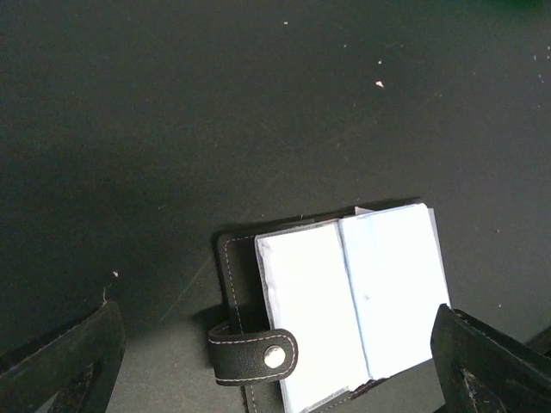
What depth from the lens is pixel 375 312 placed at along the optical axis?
0.194 metres

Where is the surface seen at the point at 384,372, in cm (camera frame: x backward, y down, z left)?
(-19.1, 9.3, -6.1)

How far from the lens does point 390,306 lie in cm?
19.8

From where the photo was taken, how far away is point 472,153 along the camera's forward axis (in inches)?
10.89

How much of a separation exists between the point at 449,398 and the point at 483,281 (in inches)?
8.19

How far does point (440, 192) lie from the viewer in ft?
0.823

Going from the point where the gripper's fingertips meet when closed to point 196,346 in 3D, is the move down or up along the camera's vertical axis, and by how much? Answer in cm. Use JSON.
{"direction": "down", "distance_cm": 3.1}

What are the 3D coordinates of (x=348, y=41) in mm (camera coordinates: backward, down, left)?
(-232, -115, -49)

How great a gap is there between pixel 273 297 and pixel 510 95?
0.312m

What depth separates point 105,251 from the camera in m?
0.145

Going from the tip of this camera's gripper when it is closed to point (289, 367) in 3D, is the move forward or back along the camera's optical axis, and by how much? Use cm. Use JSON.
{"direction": "forward", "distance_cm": 5.1}

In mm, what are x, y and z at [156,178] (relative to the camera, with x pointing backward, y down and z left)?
(-160, -14, 57)

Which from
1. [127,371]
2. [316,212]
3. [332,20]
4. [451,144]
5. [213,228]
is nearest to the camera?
[127,371]

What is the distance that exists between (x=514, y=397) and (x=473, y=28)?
34.4 cm

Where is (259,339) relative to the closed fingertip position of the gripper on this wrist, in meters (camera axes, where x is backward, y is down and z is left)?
(-0.049, 0.023, 0.008)

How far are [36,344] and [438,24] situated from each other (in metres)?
0.339

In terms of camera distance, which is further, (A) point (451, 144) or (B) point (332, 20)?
(A) point (451, 144)

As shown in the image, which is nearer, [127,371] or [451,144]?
[127,371]

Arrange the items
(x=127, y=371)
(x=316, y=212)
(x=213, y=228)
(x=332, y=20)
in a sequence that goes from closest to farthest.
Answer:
1. (x=127, y=371)
2. (x=213, y=228)
3. (x=316, y=212)
4. (x=332, y=20)

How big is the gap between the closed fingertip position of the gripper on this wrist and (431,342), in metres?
0.045

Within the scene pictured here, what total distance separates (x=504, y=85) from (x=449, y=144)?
115mm

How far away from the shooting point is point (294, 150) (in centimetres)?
19.8

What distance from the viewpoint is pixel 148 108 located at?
0.163m

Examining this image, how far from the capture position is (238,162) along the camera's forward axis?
180mm

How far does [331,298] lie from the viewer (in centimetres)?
18.2

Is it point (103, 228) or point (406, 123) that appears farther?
point (406, 123)
